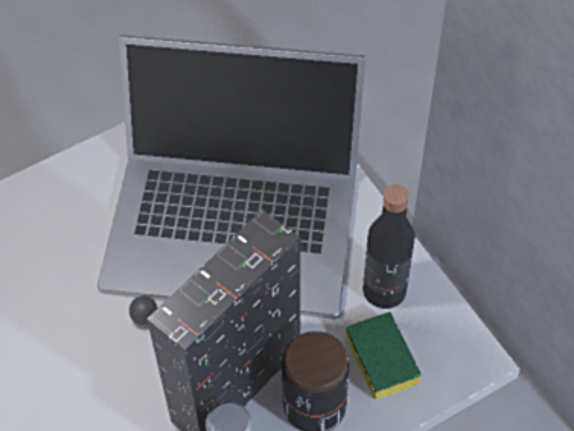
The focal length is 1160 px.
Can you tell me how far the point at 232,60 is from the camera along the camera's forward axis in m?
1.559

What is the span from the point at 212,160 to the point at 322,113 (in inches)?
7.21

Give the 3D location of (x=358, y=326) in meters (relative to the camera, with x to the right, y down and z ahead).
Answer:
(0.093, 0.145, 1.512)

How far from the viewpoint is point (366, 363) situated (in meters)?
1.484

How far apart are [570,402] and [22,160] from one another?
4.401 feet

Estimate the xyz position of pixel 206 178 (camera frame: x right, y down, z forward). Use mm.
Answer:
(-116, -53, 1665)

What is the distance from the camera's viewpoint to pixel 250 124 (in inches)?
63.83

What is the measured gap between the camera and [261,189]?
1654mm

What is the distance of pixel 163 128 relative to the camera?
164.4cm

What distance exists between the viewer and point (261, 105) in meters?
1.600

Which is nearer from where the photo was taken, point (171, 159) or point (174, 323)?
point (174, 323)

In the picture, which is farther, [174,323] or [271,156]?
[271,156]

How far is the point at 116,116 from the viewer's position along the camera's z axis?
2769 mm

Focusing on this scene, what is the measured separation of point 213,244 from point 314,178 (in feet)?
0.585

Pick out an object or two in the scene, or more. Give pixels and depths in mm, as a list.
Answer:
- sponge [382,355]: 1489 mm
- laptop [233,160]: 1665 mm
- bottle [389,252]: 1442 mm
- jar [315,381]: 1353 mm

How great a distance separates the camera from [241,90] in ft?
5.210

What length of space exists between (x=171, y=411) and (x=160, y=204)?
0.332 meters
